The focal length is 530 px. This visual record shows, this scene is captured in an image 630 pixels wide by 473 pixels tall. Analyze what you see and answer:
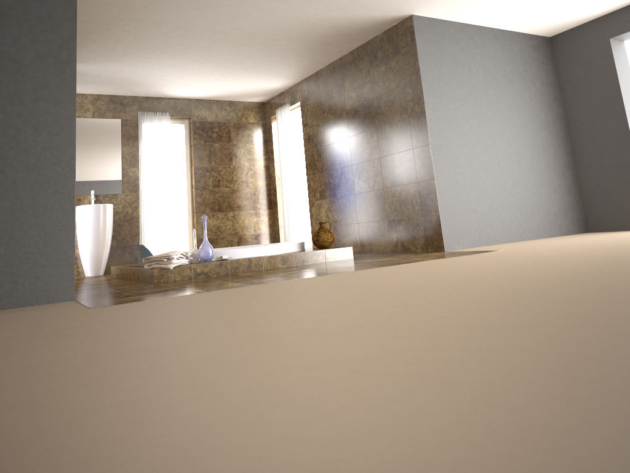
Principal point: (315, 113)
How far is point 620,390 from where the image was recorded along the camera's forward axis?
2.92 feet

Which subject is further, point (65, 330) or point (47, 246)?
point (47, 246)

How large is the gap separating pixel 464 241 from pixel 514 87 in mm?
2053

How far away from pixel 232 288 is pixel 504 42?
462 centimetres

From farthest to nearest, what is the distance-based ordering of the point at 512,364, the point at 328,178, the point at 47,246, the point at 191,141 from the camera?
1. the point at 191,141
2. the point at 328,178
3. the point at 47,246
4. the point at 512,364

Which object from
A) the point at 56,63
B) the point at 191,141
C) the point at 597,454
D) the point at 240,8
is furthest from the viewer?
the point at 191,141

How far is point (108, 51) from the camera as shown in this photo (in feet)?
19.8

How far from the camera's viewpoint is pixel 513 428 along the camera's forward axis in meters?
0.77

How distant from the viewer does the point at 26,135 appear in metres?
3.63

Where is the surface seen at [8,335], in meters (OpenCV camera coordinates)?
(-1.27, 0.91, 2.20)

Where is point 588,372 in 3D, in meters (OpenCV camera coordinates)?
(0.52, 0.49, 1.00)

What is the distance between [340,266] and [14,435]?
3.68 m

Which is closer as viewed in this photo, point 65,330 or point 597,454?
point 597,454

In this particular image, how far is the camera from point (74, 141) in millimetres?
3773

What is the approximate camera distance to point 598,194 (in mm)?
6305

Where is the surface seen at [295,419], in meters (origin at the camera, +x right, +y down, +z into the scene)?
(-0.03, 0.51, 0.90)

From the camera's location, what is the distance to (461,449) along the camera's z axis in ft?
2.36

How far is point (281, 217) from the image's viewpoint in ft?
27.6

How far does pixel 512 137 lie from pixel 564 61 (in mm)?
1434

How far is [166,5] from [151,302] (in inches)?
116

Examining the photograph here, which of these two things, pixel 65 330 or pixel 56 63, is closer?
pixel 65 330

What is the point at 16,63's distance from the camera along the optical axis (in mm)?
3703

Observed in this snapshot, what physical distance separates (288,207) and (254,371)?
680cm
